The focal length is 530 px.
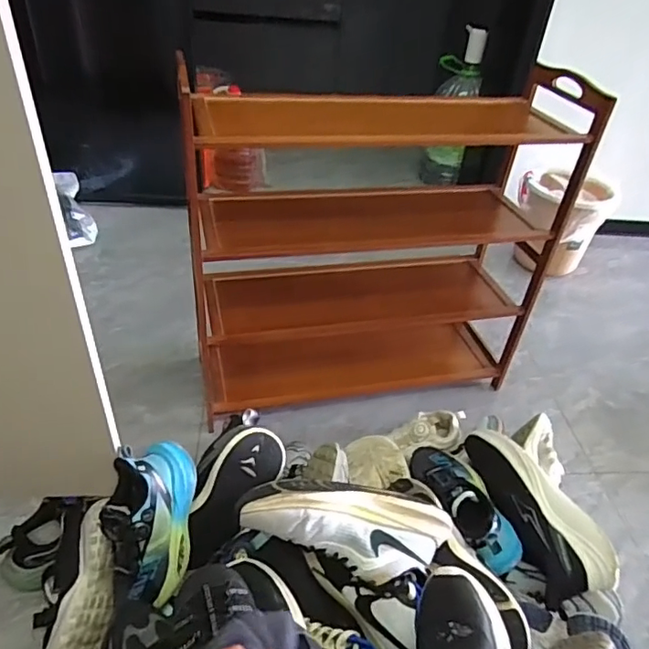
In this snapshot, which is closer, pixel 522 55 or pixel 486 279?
pixel 486 279

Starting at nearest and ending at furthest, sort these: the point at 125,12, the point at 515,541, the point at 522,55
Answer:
the point at 515,541 → the point at 522,55 → the point at 125,12

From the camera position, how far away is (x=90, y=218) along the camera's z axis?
154.0cm

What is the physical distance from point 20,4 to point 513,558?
2.595 m

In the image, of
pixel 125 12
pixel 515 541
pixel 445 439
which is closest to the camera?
pixel 515 541

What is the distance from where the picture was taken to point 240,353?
1.142m

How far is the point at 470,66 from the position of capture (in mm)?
1791

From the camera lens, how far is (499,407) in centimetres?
121.1

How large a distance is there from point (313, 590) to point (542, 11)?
4.938 ft

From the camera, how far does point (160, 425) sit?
3.611ft

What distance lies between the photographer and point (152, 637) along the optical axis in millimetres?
651

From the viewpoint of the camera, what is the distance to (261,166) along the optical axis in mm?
1873

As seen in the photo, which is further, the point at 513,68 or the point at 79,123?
the point at 79,123

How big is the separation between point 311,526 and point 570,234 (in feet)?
3.922

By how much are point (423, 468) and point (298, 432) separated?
287 millimetres

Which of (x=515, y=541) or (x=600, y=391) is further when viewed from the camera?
(x=600, y=391)

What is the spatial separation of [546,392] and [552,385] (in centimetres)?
2.2

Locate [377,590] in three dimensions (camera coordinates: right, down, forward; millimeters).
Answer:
(66, 334, 670)

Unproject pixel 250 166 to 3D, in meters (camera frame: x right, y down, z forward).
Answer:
(-0.255, -0.547, 1.852)

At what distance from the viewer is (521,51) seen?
1518mm

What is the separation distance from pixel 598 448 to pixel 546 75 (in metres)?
0.753

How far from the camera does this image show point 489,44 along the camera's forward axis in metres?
1.759

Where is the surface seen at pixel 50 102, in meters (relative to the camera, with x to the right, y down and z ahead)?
(-1.202, -0.973, 2.346)
